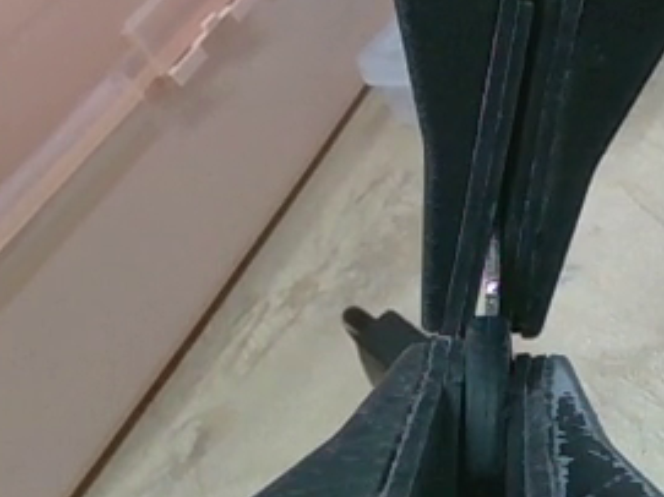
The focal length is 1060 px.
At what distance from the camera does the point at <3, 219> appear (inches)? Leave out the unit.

16.1

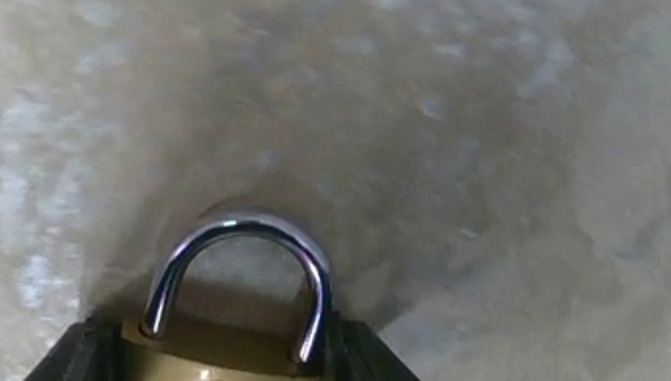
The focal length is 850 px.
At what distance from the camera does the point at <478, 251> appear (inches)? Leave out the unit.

5.8

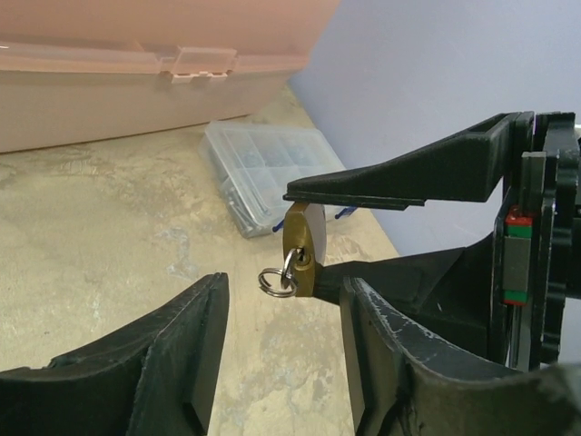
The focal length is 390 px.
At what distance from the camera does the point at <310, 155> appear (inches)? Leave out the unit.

20.6

